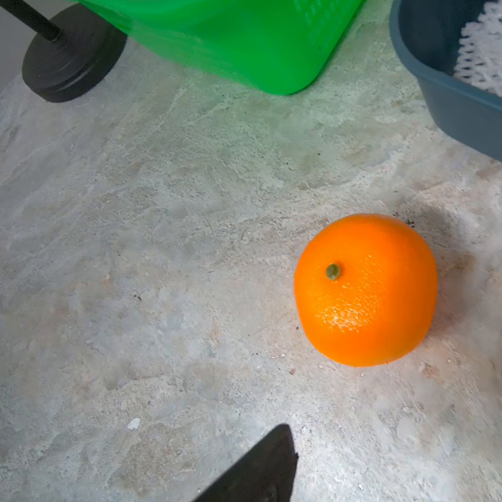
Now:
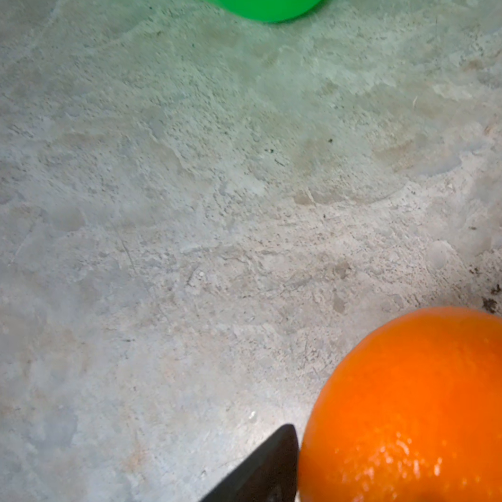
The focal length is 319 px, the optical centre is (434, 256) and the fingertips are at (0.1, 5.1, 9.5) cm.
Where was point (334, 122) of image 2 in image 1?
[321, 144]
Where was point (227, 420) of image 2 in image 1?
[261, 307]
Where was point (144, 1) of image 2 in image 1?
[219, 92]
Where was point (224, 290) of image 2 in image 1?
[260, 240]
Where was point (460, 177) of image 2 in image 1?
[389, 165]
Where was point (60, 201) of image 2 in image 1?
[175, 204]
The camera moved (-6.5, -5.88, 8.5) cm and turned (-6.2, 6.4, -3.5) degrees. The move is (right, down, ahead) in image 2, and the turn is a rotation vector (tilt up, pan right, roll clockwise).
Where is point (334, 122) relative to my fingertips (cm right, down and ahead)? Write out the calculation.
Match in image 1: (321, 144)
Lens distortion: small
With the camera's turn undone = (321, 144) rotated by (6.2, -6.4, 3.5) degrees = (281, 88)
Disparity in x = 281 − 334 = -53 px
Pixels from centre = 281 − 434 = -153 px
Depth = (focal length × move right − pixels from centre × move ahead) ÷ disparity = (319 × (-6.5) − (-153) × 8.5) ÷ (-53) = (-2073.5 − (-1300.5)) ÷ (-53) = -773 ÷ (-53) = 14.6 cm
Right of the camera ≈ -4.5 cm
Down from the camera ≈ -5.7 cm
From the fingertips = (right, down, depth) − fingertips = (-4.5, -5.7, 14.6) − (0.1, 5.1, 9.5) = (-4.6, -10.8, 5.1) cm
Would closing now pinch that exact spot? no
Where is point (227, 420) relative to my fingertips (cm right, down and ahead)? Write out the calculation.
Match in image 1: (261, 307)
Lens distortion: small
With the camera's turn undone = (261, 307) rotated by (6.2, -6.4, 3.5) degrees = (212, 262)
Disparity in y = 262 − 420 = -158 px
Pixels from centre = 262 − 256 = 6 px
Depth = (focal length × move down − pixels from centre × move ahead) ÷ disparity = (319 × (-5.88) − 6 × 8.5) ÷ (-158) = (-1875.72 − 51) ÷ (-158) = -1926.72 ÷ (-158) = 12.2 cm
Right of the camera ≈ -7.9 cm
Down from the camera ≈ 5.8 cm
From the fingertips = (right, down, depth) − fingertips = (-7.9, 5.8, 12.2) − (0.1, 5.1, 9.5) = (-8.0, 0.7, 2.7) cm
Would closing now pinch that exact spot? no
